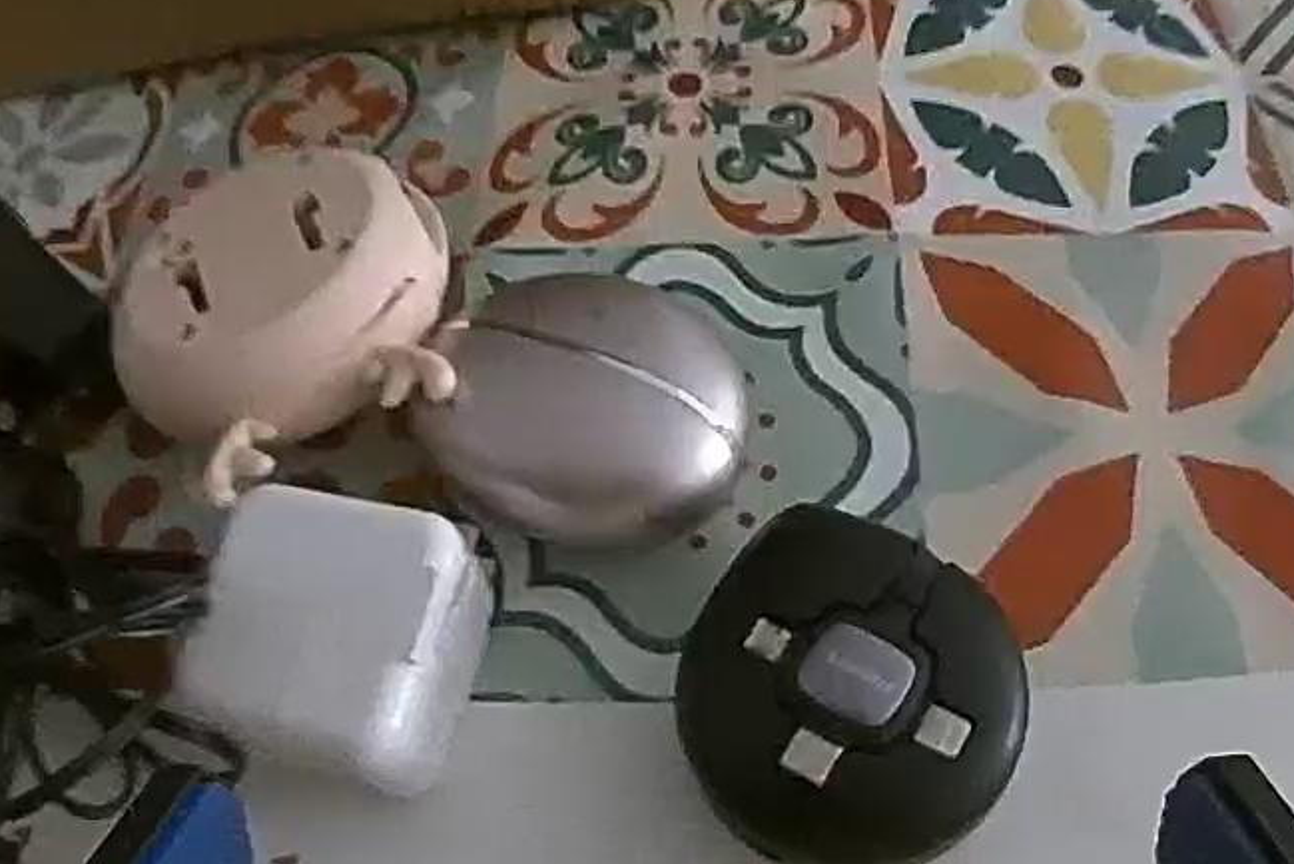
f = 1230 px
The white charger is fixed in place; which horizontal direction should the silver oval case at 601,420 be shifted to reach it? left
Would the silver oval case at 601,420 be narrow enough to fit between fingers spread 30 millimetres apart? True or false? false
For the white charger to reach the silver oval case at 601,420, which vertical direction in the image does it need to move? up
